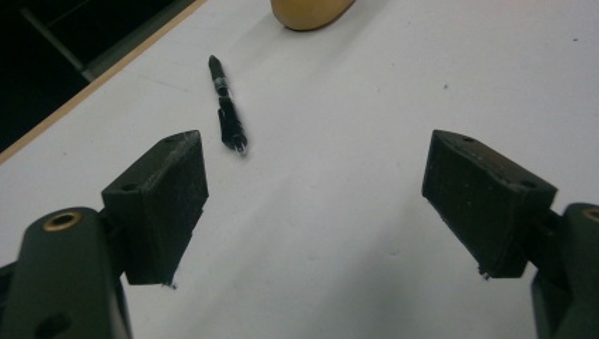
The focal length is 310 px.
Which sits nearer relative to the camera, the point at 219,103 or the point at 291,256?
the point at 291,256

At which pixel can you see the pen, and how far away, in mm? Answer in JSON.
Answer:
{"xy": [226, 106], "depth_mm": 225}

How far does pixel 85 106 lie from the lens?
337 mm

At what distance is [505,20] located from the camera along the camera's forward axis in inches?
7.65

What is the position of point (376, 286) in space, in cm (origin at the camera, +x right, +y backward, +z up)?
(3.1, -12.4, -4.7)

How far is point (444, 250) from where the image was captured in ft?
0.404

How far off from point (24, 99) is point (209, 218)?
62.32 inches

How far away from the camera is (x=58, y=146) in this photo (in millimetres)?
298

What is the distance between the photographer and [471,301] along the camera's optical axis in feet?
0.360

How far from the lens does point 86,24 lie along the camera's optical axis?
133.5 cm

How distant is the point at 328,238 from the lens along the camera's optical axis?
14.3 cm

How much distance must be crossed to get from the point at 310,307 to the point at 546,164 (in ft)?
0.386

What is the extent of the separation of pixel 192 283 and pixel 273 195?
0.197ft

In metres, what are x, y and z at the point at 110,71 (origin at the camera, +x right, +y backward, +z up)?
(-0.269, -0.433, 0.141)

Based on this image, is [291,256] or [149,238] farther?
[291,256]

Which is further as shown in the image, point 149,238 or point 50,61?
point 50,61

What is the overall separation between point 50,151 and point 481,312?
1.209 feet

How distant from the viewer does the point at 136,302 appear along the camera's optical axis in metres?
0.156
